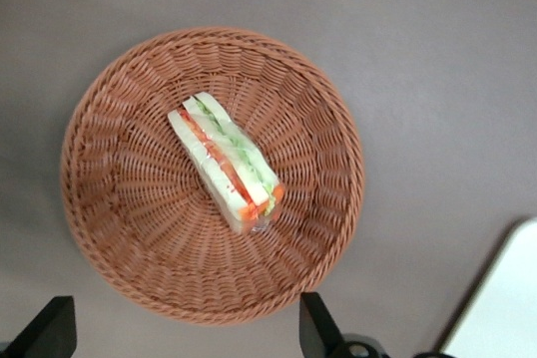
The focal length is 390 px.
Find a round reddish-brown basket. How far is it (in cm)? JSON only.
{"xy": [117, 253], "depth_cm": 40.1}
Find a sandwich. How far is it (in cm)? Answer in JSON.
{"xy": [225, 161], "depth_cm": 32.4}
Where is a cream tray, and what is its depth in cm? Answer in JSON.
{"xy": [517, 323], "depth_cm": 47.0}
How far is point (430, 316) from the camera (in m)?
0.469
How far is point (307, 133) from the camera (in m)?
0.410
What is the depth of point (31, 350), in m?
0.110
